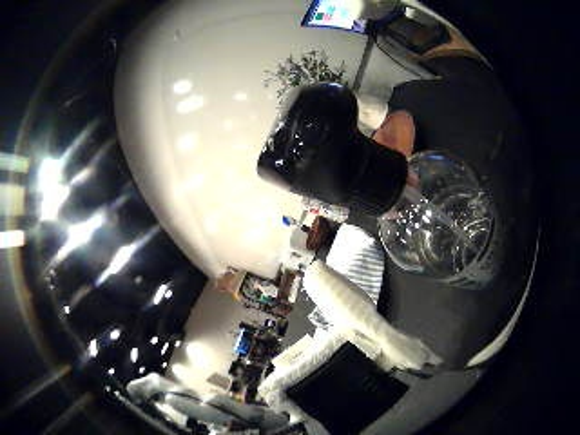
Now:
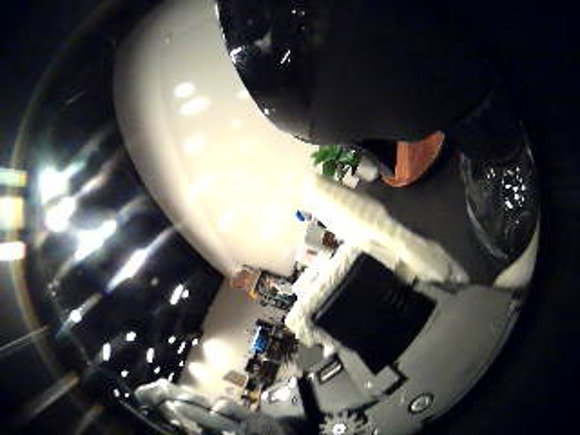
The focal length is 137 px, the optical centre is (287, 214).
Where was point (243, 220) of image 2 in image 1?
[231, 221]
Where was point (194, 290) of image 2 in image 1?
[178, 291]
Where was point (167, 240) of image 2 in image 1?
[153, 238]
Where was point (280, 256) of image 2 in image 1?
[265, 258]
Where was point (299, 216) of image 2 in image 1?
[285, 221]
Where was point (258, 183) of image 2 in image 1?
[247, 187]
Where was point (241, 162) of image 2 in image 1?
[233, 165]
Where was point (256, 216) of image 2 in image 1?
[244, 218]
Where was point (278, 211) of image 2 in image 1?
[265, 214]
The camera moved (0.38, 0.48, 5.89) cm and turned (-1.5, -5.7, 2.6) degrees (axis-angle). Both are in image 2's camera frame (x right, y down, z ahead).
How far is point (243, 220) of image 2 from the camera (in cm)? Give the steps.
In image 1: (231, 221)
Lens distortion: small
Corrected for the turn = (231, 221) rotated by (1.5, 5.7, -2.6) degrees = (247, 219)
Parallax in x = 247 - 243 = 4 px, too small to triangulate
Depth by eye: about 151.5 cm
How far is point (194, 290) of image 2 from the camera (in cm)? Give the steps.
In image 1: (178, 291)
Lens distortion: too large to triangulate
Depth by eye: about 408.1 cm
